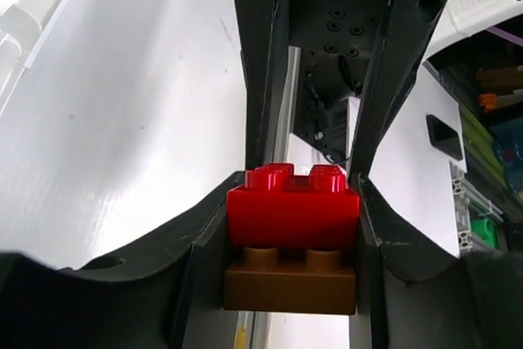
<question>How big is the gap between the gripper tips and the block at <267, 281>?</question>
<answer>4.9 cm</answer>
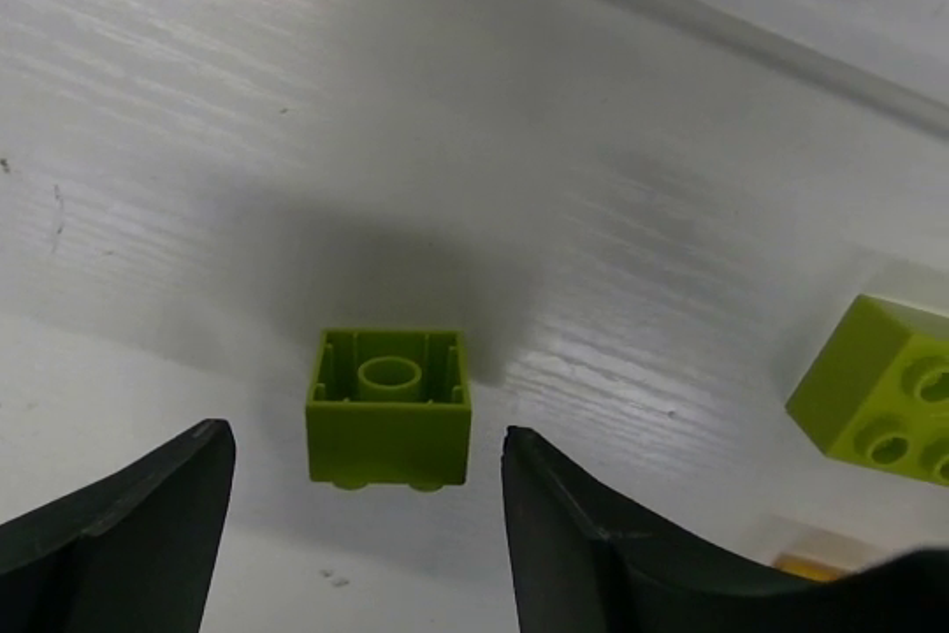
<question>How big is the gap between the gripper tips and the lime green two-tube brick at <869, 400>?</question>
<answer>10.6 cm</answer>
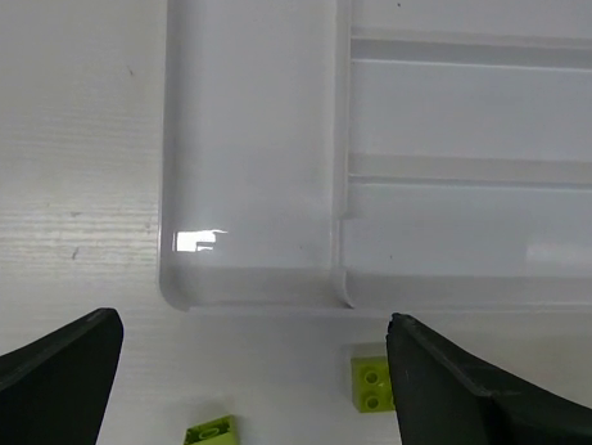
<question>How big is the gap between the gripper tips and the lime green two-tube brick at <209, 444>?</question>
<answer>17.9 cm</answer>
